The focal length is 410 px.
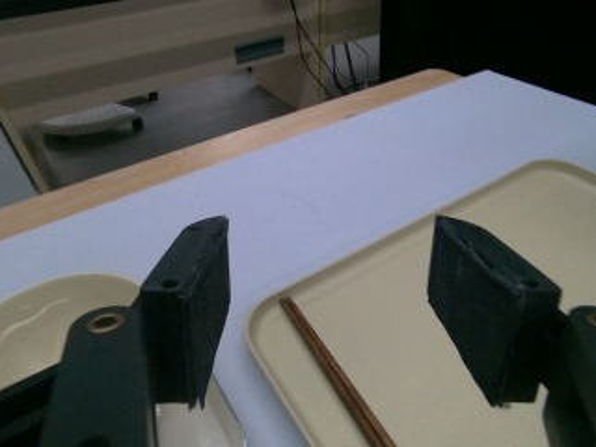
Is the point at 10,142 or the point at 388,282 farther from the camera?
the point at 10,142

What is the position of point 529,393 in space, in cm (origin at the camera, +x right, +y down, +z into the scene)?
(4.3, 3.1, 7.5)

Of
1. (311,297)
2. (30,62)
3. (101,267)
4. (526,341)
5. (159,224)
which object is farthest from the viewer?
(30,62)

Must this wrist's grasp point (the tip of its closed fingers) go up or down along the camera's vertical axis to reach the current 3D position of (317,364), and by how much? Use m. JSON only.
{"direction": "down", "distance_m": 0.084}

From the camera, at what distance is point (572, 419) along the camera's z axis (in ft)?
0.210

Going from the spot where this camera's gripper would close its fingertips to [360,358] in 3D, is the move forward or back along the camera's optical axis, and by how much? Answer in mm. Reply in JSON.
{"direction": "forward", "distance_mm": 153}

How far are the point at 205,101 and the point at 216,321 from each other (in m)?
2.087

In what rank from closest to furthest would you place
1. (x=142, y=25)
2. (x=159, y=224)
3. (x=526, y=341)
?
(x=526, y=341) < (x=159, y=224) < (x=142, y=25)

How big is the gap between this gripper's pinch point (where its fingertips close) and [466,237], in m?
0.039

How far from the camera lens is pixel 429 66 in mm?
1346

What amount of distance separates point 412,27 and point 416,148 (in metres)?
1.053

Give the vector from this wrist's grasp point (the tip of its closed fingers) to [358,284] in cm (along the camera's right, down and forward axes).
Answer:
(4.0, 4.0, 20.3)

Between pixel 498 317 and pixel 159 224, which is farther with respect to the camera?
pixel 159 224

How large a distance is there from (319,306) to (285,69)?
5.790 feet

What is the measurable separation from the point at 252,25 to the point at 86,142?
890 millimetres

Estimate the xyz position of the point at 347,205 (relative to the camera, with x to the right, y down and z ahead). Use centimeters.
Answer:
(4.8, -1.7, 39.6)

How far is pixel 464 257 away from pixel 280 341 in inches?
8.33

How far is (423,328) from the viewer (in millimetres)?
283

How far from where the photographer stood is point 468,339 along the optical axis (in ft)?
0.277

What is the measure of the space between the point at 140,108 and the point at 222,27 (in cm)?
79.2

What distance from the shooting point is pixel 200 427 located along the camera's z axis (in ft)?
0.775

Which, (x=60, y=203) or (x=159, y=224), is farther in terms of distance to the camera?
(x=60, y=203)

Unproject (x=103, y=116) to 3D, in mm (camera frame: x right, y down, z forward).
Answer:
(-832, -457, 1701)

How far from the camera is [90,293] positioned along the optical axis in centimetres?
24.7

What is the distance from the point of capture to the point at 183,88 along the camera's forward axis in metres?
2.160

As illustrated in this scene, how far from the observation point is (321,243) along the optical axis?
0.357 meters

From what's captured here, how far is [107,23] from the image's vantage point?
119.6 centimetres
